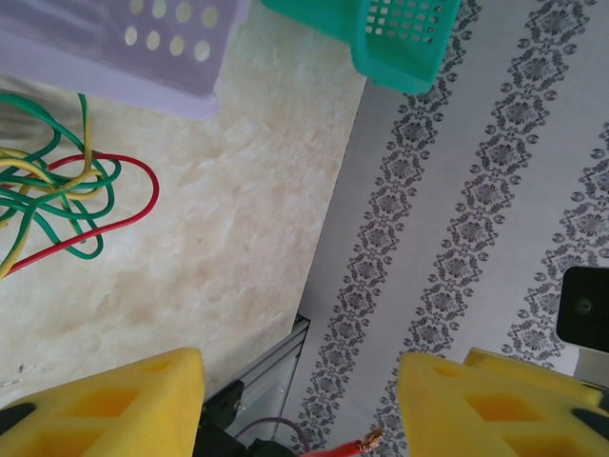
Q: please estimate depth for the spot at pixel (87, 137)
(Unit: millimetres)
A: 184mm
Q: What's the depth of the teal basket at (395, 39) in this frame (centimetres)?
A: 42.2cm
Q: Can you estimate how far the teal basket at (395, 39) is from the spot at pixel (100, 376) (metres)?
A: 0.452m
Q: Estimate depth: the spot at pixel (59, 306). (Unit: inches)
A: 9.0in
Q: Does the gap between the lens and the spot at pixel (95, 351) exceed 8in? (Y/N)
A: Y
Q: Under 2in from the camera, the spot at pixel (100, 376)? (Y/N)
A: N
